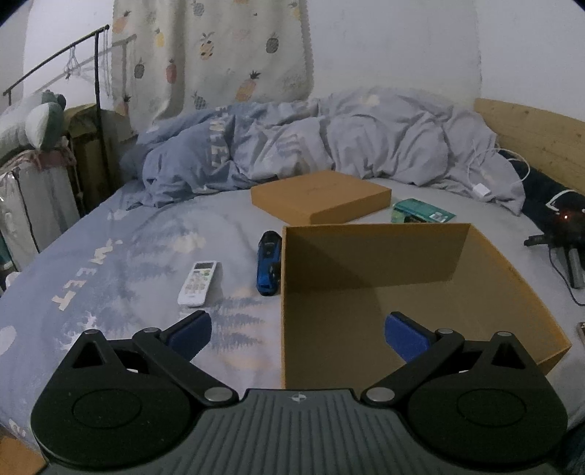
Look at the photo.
Taking depth into account, what's the distance between the bed at [110, 263] and the flat remote at [197, 278], in mm? A rough figure will do. Answer in JSON.
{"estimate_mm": 267}
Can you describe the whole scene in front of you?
An open, empty brown cardboard box sits on a bluish-grey sheet with pale patches, with a flat brown cardboard piece behind it. A small white item and a dark item lie to the left of the box, and a small green item lies behind it. Bunched grey fabric and a pale wall hanging are in the background, and black gripper parts show at the bottom.
Is it the bed at [110, 263] or the open cardboard box at [471, 252] that's farther from the camera? Answer in JSON.
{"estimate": "bed"}
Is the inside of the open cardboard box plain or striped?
Plain
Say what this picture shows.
The picture shows an empty open cardboard box on a sheet-covered bed, with a few small items around it and black gripper parts in the foreground.
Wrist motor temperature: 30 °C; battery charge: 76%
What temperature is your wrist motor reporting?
My wrist motor is reporting 30 °C.
